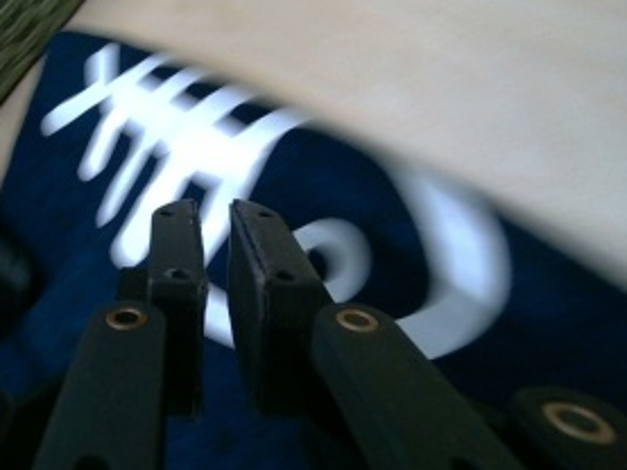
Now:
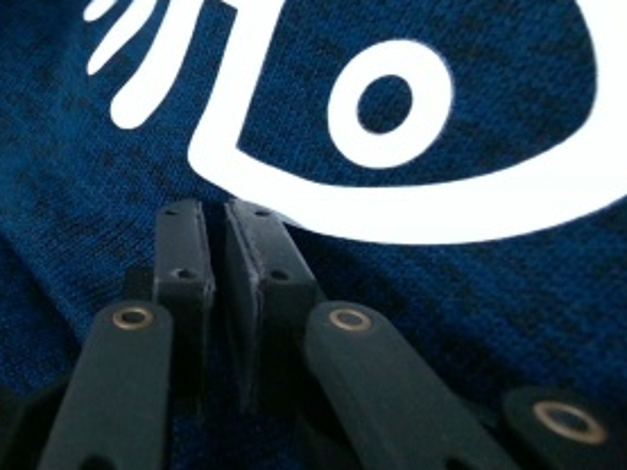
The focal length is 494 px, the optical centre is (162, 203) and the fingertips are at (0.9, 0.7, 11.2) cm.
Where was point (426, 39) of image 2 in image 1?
[356, 221]
